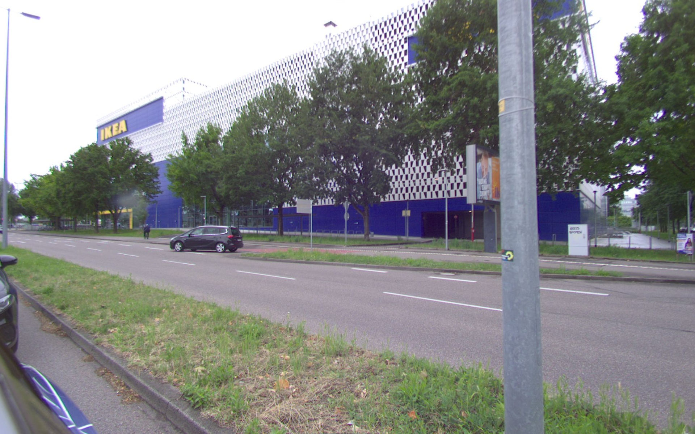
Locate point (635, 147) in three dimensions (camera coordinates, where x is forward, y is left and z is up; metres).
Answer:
(18.56, -15.07, 3.44)

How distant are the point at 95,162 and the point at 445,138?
5481cm

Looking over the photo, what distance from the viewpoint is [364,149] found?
27722 millimetres

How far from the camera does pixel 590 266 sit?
44.4 ft

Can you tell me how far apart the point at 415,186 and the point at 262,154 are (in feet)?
61.7

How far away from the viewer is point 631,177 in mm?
22562

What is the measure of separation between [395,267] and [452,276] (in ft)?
7.70

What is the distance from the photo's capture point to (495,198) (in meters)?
19.4

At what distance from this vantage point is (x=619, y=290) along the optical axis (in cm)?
870

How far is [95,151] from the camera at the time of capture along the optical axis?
56662mm

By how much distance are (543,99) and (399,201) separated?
43.4 m

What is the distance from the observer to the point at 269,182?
3688 cm

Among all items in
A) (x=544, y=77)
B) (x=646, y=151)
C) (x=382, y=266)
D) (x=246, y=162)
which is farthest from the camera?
(x=246, y=162)

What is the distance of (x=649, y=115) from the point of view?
17928 mm

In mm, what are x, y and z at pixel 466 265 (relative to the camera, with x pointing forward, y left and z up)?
(13420, -4612, -1799)

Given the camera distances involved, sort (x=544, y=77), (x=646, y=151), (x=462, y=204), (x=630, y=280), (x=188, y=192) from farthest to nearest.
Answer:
(x=188, y=192) → (x=462, y=204) → (x=646, y=151) → (x=630, y=280) → (x=544, y=77)

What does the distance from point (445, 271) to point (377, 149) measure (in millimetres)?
15426

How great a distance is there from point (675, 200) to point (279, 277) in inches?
2295

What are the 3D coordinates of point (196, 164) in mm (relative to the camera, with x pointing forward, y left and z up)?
(46393, 18724, 6468)

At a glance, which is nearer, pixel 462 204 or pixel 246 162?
pixel 246 162

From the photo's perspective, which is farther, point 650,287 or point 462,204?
point 462,204

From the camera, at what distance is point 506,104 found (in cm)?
195
